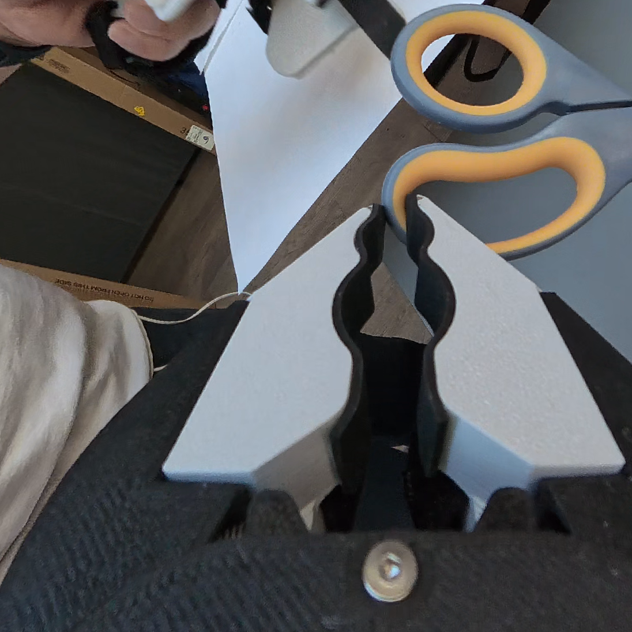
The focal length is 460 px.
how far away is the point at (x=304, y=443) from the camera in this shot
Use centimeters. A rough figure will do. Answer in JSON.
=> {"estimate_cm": 7}
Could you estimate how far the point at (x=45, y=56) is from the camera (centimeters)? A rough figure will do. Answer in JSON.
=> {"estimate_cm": 248}
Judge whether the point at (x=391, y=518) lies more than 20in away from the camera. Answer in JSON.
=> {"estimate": false}
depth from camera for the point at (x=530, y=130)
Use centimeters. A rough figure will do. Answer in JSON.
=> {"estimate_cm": 24}
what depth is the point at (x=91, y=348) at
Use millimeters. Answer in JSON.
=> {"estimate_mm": 412}
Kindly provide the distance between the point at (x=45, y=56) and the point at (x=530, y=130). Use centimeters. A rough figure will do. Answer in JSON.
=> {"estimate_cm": 295}
